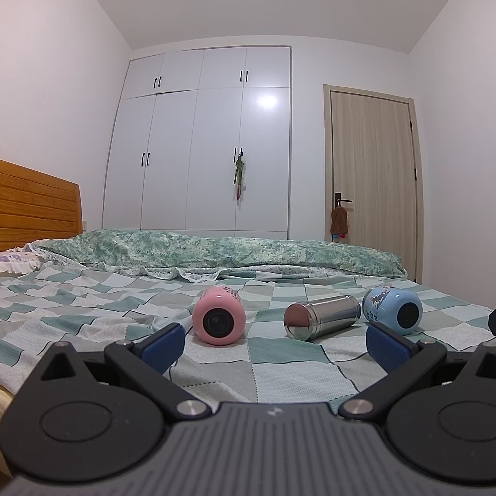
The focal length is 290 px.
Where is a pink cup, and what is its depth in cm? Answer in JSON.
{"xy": [219, 321], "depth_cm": 39.9}
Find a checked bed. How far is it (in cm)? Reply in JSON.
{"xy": [87, 305], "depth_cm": 53.8}
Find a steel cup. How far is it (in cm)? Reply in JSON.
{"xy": [321, 316], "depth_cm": 44.0}
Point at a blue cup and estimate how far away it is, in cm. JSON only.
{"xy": [394, 310], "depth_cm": 44.3}
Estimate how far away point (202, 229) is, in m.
2.294
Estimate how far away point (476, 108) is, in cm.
145.6
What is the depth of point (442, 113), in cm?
189.9
